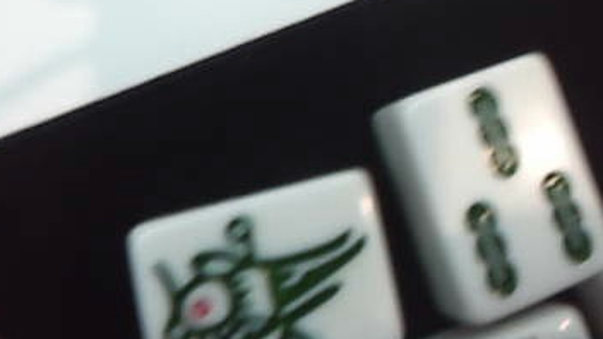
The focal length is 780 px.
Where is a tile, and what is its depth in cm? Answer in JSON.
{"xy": [264, 290], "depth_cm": 13.8}
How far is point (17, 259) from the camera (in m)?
0.150
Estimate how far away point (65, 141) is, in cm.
15.6
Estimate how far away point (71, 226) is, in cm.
15.3
